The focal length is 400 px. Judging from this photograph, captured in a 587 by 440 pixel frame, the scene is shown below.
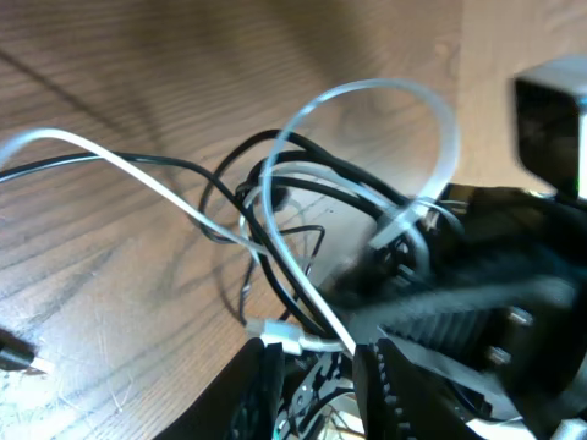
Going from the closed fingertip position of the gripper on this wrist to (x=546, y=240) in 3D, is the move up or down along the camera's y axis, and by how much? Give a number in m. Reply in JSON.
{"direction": "up", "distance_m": 0.026}

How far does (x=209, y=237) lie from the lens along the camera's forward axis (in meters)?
0.276

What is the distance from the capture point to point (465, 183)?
851 mm

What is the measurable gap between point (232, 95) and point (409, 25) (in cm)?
34.3

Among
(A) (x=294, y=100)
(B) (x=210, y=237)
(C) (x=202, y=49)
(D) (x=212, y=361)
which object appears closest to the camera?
(C) (x=202, y=49)

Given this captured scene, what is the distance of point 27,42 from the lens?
16.9 centimetres

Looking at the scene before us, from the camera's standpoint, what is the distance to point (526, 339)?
5.40 inches

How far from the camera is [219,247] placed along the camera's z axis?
0.286 m

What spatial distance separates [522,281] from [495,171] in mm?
769

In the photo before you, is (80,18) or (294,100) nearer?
(80,18)

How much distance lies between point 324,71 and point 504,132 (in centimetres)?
56.3

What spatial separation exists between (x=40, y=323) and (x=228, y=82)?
0.173m

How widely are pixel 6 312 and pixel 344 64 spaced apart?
1.080 ft

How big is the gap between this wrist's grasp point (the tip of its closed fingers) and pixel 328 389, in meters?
0.356

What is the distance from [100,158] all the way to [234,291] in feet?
0.472

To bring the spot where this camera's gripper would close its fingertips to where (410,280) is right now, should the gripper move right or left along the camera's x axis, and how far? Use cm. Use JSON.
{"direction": "right", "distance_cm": 3.7}

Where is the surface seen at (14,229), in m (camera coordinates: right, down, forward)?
(-0.120, 0.004, 0.178)

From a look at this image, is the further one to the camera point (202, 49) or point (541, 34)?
point (541, 34)

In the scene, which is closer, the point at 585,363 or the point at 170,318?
the point at 585,363

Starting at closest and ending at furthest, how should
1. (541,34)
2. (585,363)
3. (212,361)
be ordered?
(585,363) → (212,361) → (541,34)

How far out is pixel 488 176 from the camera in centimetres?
81.5

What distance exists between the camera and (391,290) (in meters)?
0.143

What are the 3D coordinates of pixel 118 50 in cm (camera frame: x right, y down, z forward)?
(-8.6, -8.3, 20.0)

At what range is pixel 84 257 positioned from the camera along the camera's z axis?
206 millimetres

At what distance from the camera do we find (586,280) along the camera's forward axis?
4.97 inches

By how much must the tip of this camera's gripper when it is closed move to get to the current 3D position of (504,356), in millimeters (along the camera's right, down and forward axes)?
(73, 17, 48)

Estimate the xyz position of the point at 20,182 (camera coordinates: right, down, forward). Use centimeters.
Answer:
(-11.6, -1.6, 17.6)
